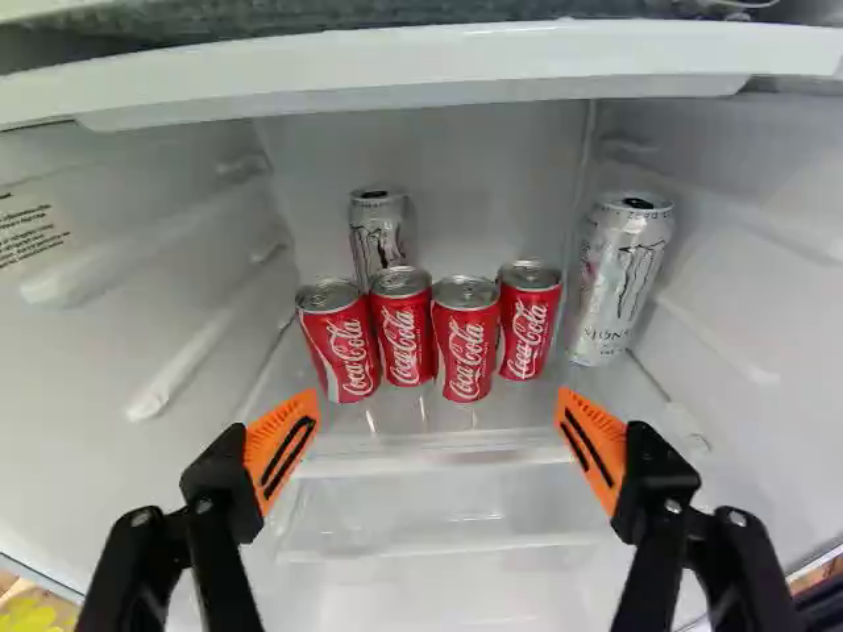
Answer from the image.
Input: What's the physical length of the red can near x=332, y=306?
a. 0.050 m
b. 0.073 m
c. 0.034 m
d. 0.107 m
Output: d
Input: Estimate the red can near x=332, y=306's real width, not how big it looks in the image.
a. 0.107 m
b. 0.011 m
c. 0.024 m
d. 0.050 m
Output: d
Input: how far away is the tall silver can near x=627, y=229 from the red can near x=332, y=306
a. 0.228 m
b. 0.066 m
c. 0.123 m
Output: a
